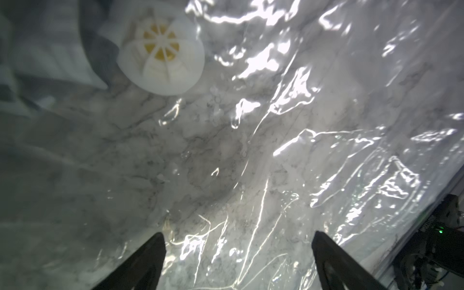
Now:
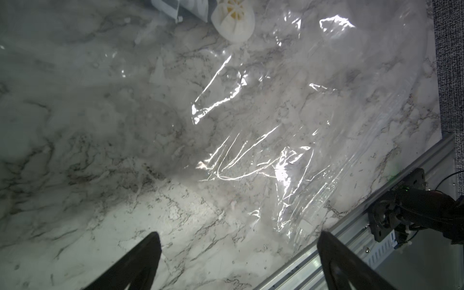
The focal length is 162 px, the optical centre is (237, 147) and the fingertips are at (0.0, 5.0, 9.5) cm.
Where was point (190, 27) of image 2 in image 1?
[116, 89]
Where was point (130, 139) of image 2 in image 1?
out of view
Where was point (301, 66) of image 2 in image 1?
[301, 107]
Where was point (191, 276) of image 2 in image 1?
out of view
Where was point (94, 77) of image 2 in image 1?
out of view
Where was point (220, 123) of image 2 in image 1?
[185, 222]
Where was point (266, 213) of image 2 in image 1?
out of view
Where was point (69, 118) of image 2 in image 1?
out of view
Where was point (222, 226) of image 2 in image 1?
out of view
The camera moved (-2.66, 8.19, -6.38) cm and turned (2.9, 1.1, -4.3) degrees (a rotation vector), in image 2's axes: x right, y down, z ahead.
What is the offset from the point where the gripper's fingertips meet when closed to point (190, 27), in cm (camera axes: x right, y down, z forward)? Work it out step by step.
In image 1: (116, 89)
Lens distortion: small
Corrected for the turn = (116, 89) rotated by (-2.9, -1.1, 4.3) degrees = (118, 88)
Parallax in x = 118 - 190 = -72 px
Pixels from centre = 118 - 237 = -119 px
Depth = (focal length · move right - pixels from centre · move ahead) / parallax = (162 · (-2.66) - (-119) · (-6.38)) / (-72) = (-430.92 - 759.22) / (-72) = -1190.14 / (-72) = 16.5 cm
Right of the camera ≈ -4.7 cm
Down from the camera ≈ -11.5 cm
Offset = (right, down, depth) - fingertips = (-4.7, -11.5, 16.5) - (0.0, 5.0, 9.5) = (-4.7, -16.5, 7.0) cm
Would the fingertips close on that exact spot? no
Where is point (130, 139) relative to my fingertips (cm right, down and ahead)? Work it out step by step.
In image 1: out of view, so can't triangulate
Depth ≈ 14.9 cm
Right of the camera = (x - centre x) · depth / focal length = (130 - 237) · 14.9 / 162 = -9.8 cm
Down from the camera = (y - centre y) · depth / focal length = (139 - 147) · 14.9 / 162 = -0.7 cm
Offset = (right, down, depth) - fingertips = (-9.8, -0.7, 14.9) - (0.0, 5.0, 9.5) = (-9.8, -5.7, 5.4) cm
Would the fingertips close on that exact spot? no
